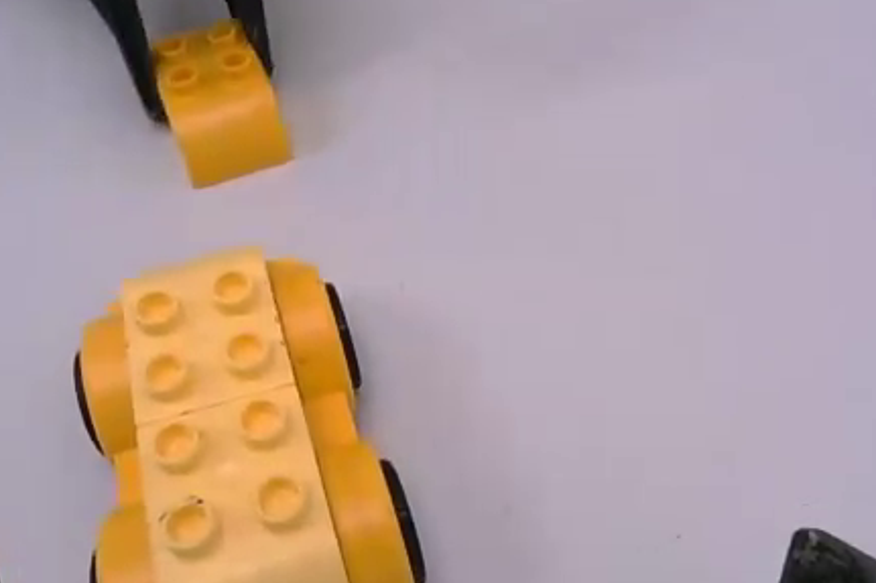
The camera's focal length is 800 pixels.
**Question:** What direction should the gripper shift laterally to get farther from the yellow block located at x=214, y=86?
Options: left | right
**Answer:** right

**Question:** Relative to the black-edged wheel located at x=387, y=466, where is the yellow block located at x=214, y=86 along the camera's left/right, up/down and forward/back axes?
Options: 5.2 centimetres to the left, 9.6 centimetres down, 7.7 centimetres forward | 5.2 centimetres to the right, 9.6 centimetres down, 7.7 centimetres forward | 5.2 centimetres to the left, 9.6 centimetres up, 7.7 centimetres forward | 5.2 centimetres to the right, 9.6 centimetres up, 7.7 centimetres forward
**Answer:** 5.2 centimetres to the left, 9.6 centimetres up, 7.7 centimetres forward

